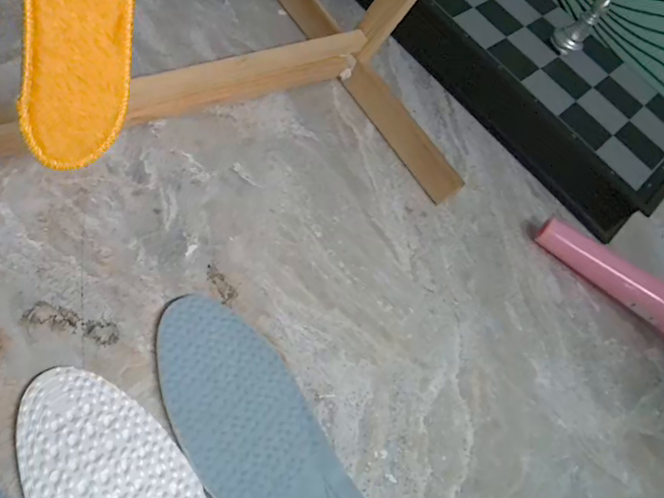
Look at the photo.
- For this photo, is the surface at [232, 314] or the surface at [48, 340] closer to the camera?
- the surface at [48, 340]
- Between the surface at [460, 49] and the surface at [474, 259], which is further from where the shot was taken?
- the surface at [460, 49]
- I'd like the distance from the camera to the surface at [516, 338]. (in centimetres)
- approx. 51.7 centimeters
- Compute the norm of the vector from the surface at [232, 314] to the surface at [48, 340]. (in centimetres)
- approx. 11.4 centimeters
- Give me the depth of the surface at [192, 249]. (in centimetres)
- approx. 40.5 centimeters
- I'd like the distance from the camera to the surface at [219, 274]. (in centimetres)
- approx. 40.7 centimeters
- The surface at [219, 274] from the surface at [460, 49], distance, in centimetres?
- approx. 34.1 centimeters
